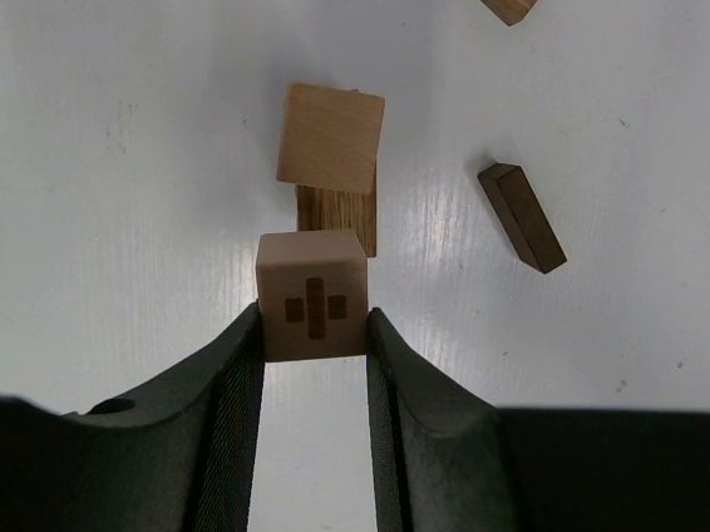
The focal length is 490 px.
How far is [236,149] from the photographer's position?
0.847 ft

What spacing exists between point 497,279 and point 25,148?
0.269 m

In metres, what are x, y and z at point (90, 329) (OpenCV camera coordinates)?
(-0.151, 0.036, 0.275)

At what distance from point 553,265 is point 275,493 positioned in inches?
8.70

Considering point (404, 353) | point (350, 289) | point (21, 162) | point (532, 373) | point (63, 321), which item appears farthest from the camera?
point (532, 373)

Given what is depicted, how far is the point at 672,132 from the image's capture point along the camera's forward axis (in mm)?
282

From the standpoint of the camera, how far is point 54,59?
9.33 inches

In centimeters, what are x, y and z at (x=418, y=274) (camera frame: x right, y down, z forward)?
(3.7, 0.5, 28.7)

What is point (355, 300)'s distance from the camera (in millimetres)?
133

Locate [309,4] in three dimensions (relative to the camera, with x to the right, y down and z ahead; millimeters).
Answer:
(-23, -132, 244)

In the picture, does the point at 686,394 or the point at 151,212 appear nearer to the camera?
the point at 151,212

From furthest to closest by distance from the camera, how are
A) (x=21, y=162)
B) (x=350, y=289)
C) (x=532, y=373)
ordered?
(x=532, y=373), (x=21, y=162), (x=350, y=289)

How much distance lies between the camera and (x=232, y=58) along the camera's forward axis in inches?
9.69

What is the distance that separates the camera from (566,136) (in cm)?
27.6

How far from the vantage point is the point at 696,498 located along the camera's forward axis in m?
0.031

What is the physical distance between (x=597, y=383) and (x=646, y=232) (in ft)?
0.327

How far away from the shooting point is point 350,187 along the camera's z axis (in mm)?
151

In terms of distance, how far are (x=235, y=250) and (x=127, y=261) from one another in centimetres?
6.0

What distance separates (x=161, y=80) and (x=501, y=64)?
0.586 ft

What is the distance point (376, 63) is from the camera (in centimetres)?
25.4

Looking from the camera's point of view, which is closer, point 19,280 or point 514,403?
point 19,280

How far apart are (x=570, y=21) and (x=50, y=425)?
0.974ft

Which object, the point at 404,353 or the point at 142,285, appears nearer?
the point at 404,353
